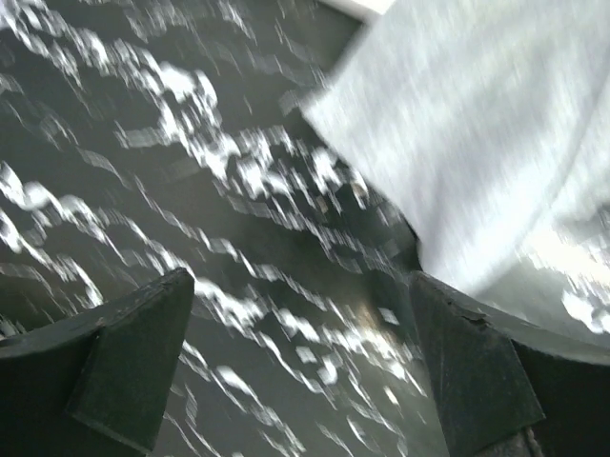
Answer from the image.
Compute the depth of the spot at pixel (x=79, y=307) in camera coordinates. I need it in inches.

In this image, the depth of the spot at pixel (x=79, y=307) is roughly 12.7in.

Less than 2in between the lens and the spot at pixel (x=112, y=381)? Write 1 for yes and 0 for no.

0

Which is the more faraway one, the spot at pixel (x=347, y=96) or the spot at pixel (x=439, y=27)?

Measured from the camera, the farther of the spot at pixel (x=347, y=96) and the spot at pixel (x=439, y=27) is the spot at pixel (x=347, y=96).

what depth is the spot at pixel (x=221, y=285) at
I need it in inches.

The estimated depth of the spot at pixel (x=221, y=285) from the camera is 11.5in.

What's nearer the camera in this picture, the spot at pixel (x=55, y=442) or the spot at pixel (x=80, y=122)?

In this photo, of the spot at pixel (x=55, y=442) and the spot at pixel (x=80, y=122), the one closer to the camera is the spot at pixel (x=55, y=442).

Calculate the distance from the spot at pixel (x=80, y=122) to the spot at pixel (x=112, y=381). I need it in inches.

The segment joining the spot at pixel (x=80, y=122) and the spot at pixel (x=112, y=381) has a length of 11.5in.

